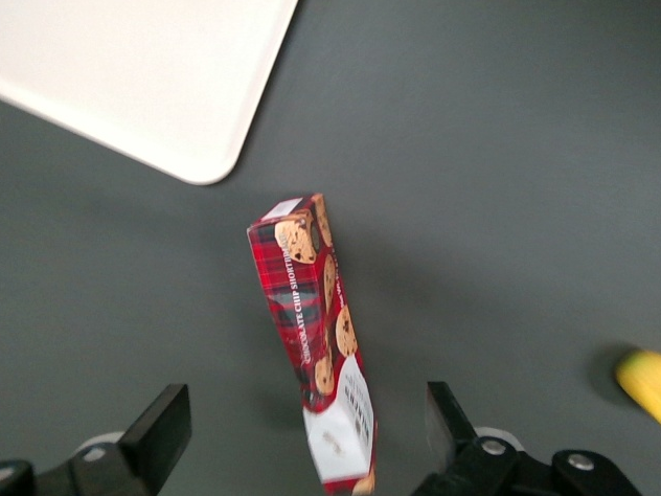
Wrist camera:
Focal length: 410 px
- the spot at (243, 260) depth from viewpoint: 0.374 m
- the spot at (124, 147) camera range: 0.357 m
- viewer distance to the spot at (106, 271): 0.378 m
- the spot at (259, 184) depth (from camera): 0.359 m
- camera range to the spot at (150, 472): 0.117 m
